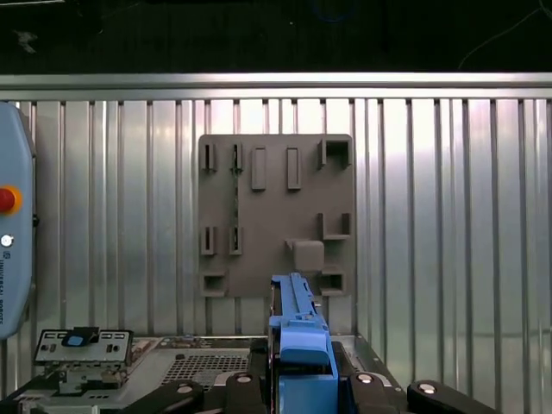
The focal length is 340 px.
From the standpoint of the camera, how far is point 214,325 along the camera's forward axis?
0.460m

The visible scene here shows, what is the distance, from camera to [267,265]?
1.491 ft

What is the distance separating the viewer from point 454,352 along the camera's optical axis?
469 mm

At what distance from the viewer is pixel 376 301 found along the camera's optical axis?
1.533 feet

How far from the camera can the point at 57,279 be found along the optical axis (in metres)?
0.459

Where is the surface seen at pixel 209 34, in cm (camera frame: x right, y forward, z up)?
(-24.9, 126.1, 65.6)

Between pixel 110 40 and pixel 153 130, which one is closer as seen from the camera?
pixel 153 130

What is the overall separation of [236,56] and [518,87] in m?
1.008

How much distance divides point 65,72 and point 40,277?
1.104 meters

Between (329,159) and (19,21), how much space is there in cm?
138.3

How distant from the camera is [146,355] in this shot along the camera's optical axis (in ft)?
1.275

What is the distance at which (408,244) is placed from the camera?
469mm

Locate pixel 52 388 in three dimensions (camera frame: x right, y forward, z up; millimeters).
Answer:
(-211, 318, -167)

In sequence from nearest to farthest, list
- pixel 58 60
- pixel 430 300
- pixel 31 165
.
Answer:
pixel 31 165 → pixel 430 300 → pixel 58 60

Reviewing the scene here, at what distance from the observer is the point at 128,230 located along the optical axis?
0.461 metres

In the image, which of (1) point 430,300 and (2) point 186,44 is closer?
(1) point 430,300

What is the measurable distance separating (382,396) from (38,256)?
1.656 feet
